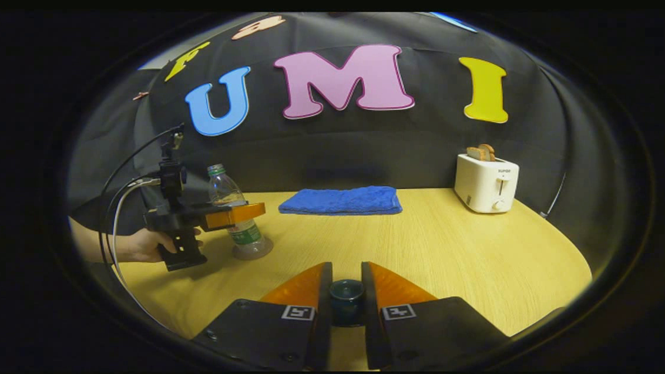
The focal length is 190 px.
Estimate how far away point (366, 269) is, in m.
0.128
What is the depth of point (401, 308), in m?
0.069
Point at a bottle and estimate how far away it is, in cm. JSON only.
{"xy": [254, 245], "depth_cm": 35.2}
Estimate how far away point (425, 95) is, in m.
0.432
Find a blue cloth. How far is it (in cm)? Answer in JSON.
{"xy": [363, 201], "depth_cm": 54.3}
